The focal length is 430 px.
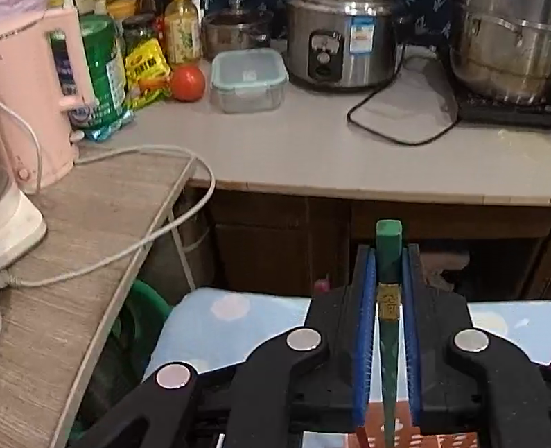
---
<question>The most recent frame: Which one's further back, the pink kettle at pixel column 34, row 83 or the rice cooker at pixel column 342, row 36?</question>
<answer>rice cooker</answer>
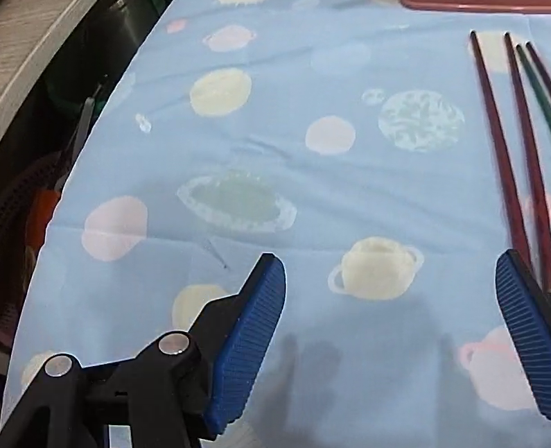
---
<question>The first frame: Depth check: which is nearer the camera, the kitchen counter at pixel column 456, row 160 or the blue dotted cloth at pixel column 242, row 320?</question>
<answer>blue dotted cloth</answer>
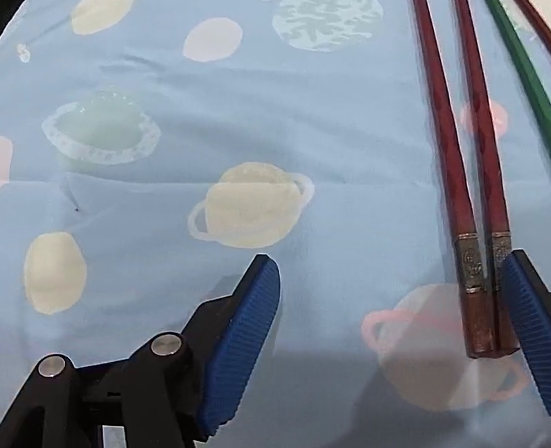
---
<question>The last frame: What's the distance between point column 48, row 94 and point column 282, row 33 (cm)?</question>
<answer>12.8</answer>
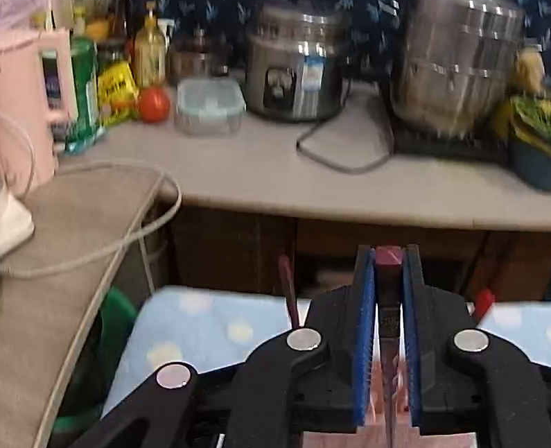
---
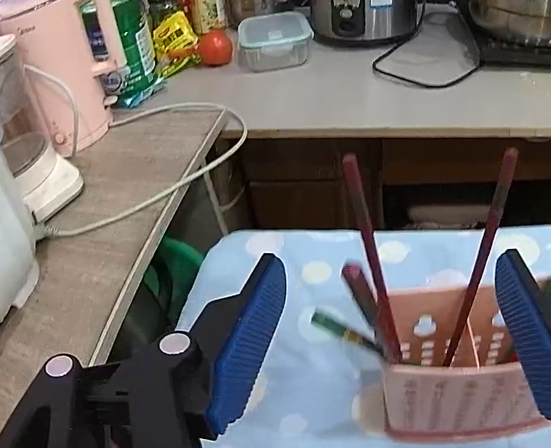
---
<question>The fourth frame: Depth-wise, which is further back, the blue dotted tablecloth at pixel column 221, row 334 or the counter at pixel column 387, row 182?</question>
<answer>counter</answer>
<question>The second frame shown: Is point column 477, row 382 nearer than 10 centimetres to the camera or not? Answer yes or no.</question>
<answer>No.</answer>
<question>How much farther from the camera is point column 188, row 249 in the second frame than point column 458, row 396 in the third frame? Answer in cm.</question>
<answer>11.5</answer>
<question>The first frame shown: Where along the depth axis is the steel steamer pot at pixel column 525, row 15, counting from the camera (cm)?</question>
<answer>57.1</answer>
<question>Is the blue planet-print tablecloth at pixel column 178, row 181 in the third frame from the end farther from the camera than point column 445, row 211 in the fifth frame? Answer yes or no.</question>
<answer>No.</answer>
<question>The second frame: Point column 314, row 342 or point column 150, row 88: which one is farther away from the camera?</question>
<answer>point column 150, row 88</answer>
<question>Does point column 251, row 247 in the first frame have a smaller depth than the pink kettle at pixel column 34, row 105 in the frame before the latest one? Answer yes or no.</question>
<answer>No.</answer>
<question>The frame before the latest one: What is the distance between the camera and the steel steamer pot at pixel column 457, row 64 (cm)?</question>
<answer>74.9</answer>
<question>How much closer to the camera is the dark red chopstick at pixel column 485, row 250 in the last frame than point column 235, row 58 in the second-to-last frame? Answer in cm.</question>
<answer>87.7</answer>
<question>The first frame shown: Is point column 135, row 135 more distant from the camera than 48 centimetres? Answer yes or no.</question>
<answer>Yes.</answer>
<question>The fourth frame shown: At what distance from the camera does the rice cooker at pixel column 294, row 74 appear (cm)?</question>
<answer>87.8</answer>
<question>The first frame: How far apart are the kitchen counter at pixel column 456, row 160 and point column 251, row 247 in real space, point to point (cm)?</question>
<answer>45.3</answer>
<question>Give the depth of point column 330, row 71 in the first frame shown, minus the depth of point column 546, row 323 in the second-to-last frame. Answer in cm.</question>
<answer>25.4</answer>
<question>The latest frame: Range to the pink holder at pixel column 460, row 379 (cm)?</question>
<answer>22.5</answer>
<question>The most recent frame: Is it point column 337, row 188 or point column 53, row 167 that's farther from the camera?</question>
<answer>point column 337, row 188</answer>
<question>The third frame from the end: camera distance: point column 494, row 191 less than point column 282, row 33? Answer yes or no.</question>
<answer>Yes.</answer>
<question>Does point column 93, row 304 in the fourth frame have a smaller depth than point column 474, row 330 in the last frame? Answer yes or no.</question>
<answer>No.</answer>
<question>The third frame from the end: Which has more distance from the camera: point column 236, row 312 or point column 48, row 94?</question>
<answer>point column 48, row 94</answer>
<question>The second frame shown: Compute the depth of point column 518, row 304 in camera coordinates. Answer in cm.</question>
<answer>9.2</answer>
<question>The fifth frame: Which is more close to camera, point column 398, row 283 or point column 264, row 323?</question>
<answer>point column 264, row 323</answer>
